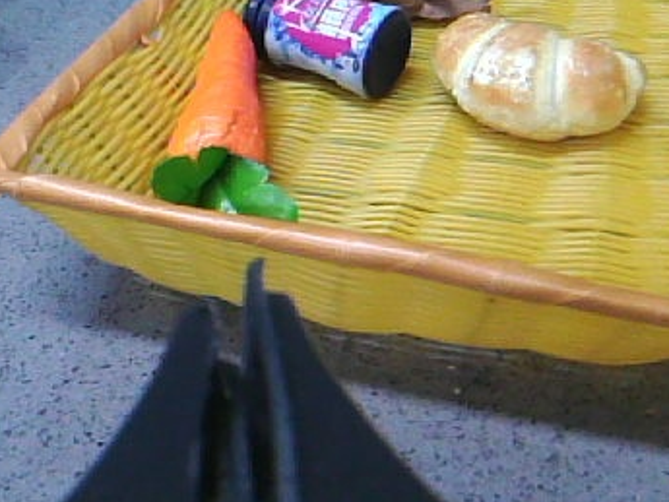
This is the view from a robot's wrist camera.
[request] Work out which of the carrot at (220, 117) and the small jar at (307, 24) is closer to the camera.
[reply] I'd say the carrot.
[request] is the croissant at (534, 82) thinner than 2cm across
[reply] no
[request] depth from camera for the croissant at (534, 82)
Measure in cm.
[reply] 42.4cm, roughly.
